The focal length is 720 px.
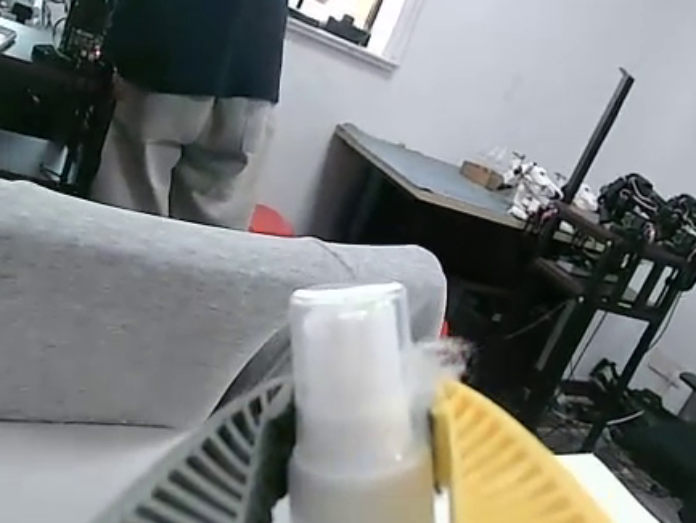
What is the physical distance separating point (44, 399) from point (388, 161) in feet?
5.394

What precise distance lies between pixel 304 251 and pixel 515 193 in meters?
1.900

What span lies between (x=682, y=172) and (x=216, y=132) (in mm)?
2127

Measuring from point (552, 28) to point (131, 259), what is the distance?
234.1 cm

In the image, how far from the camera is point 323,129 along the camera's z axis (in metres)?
2.280

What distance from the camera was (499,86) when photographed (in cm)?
245.3

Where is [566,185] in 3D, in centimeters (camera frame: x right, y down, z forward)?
(65.9, -22.8, 215.4)

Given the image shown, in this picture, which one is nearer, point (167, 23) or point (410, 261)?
point (410, 261)

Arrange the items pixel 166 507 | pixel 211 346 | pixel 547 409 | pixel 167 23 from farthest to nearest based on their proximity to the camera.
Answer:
1. pixel 547 409
2. pixel 167 23
3. pixel 211 346
4. pixel 166 507

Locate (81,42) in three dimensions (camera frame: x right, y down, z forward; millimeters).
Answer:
(-359, -295, 997)

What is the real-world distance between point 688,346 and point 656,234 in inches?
30.35

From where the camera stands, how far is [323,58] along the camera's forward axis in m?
2.187

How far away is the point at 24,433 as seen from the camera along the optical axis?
494mm

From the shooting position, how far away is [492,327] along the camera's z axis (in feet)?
7.488

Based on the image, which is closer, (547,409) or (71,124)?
(71,124)

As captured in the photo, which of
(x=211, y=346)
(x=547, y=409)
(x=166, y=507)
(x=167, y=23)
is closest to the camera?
(x=166, y=507)

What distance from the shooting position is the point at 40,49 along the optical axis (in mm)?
999

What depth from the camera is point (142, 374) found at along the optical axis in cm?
45.8

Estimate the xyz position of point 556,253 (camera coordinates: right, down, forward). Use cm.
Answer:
(60.0, -2.3, 205.4)

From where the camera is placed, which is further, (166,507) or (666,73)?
(666,73)

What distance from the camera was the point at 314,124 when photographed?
2.263 meters

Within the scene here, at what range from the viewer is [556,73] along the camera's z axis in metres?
2.512

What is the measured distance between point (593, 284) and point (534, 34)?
945 mm
